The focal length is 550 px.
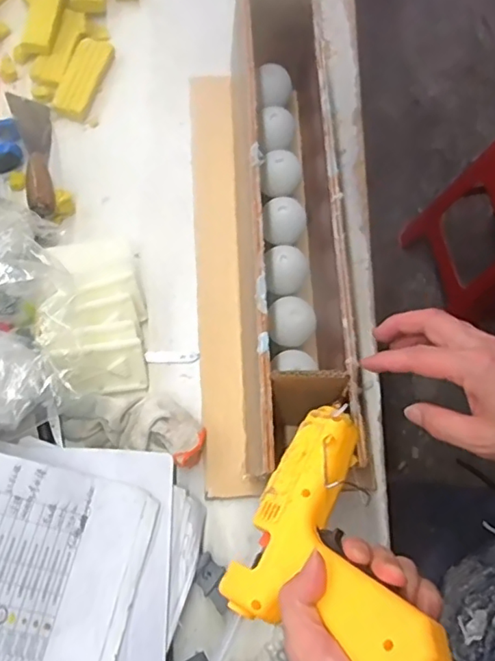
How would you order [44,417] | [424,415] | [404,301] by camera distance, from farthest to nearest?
[404,301], [44,417], [424,415]

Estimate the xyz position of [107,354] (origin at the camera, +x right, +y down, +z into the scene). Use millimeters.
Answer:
(-148, 25, 568)

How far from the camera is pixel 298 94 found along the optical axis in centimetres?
69.1

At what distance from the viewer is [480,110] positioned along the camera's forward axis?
1.690 meters

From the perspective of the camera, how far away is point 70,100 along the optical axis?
68.6 cm

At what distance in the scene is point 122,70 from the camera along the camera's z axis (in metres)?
0.718

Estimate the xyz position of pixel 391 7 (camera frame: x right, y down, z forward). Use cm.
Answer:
(45.9, -103.3, 185.0)

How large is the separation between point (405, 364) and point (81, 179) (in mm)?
467

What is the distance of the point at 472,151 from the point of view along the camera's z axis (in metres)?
1.694

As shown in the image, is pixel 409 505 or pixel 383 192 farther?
pixel 383 192

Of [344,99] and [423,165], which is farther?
[423,165]

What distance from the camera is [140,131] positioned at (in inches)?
27.36

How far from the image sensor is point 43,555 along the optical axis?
470 millimetres

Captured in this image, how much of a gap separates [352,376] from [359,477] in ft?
0.572

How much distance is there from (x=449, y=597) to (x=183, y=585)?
0.774 feet

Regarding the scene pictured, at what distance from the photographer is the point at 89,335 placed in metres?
0.567

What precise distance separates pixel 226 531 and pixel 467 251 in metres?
1.325

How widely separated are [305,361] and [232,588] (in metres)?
0.241

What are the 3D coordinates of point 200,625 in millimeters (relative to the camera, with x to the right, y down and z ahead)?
(-46, 295, 530)

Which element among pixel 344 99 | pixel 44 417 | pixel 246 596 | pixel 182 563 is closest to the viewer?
pixel 246 596

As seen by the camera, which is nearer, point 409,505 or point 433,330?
point 433,330

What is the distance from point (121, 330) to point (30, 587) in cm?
26.0

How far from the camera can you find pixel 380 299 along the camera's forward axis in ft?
5.177
